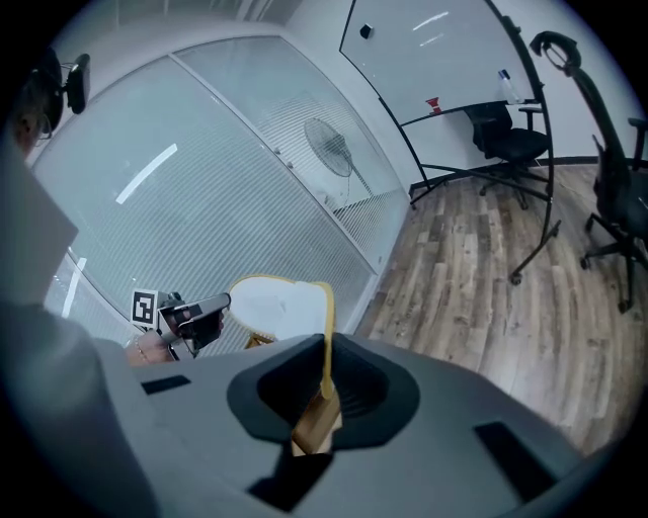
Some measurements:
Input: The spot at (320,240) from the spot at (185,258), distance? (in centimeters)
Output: 71.4 cm
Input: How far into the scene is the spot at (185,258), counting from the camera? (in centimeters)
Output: 52.0 cm
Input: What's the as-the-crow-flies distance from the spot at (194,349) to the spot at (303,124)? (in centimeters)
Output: 125.5 cm
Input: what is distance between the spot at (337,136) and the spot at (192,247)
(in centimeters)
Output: 123.6 cm
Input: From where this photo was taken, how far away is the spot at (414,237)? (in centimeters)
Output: 128.5 cm
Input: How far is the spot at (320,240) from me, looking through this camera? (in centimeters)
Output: 93.5 cm
